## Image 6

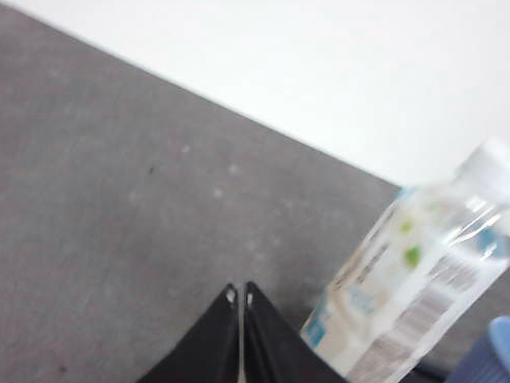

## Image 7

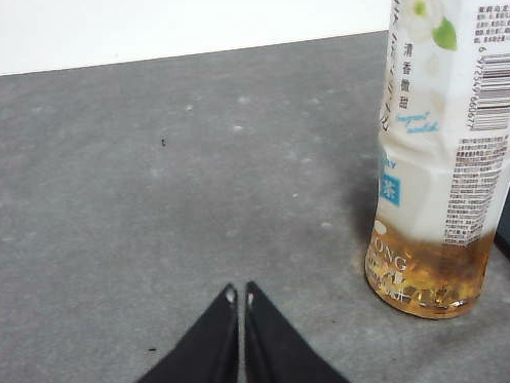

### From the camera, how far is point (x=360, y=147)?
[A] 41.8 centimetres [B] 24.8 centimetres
A

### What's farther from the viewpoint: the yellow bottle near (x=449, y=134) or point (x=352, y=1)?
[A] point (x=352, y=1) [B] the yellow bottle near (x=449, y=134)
A

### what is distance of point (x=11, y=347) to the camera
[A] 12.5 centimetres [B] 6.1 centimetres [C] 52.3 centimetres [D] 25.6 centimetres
D

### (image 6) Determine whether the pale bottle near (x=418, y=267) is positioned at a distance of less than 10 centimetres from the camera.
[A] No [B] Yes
A

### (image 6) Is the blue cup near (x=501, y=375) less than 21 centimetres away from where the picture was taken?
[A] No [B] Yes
A

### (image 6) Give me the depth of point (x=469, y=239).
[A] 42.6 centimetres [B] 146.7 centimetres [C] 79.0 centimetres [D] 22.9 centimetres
D

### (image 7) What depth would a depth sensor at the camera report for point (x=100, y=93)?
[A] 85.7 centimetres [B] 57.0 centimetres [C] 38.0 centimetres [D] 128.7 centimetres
B

